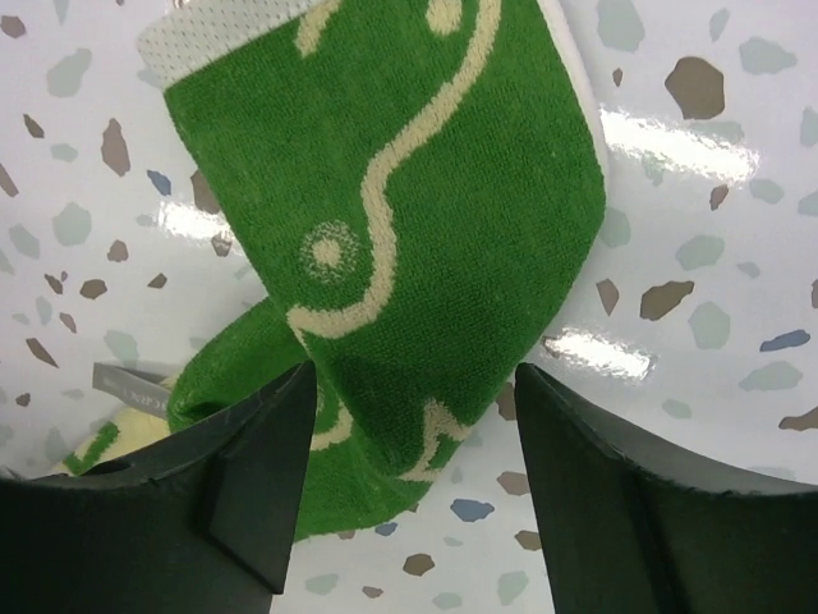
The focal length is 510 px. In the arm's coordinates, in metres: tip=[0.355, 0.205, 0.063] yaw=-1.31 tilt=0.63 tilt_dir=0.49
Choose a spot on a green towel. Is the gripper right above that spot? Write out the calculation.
Green towel: pixel (393, 152)
Spot straight below the gripper: (422, 358)
Gap right in the image ≈ -0.011 m
Gap up in the image ≈ 0.064 m
Image right, in the arm's axes = (cos(yaw), sin(yaw)) = (cos(-1.31), sin(-1.31)) = (0.258, -0.966)
Image up, in the arm's axes = (-sin(yaw), cos(yaw)) = (0.966, 0.258)
Move = gap right * image right + gap up * image up = -0.011 * (0.258, -0.966) + 0.064 * (0.966, 0.258) = (0.059, 0.027) m
New position = tip + move = (0.355, 0.205) + (0.059, 0.027) = (0.414, 0.232) m
Length of the move = sqrt(0.059^2 + 0.027^2) = 0.065 m
Lined up (within 0.02 m)? 0.065 >= 0.02, so no
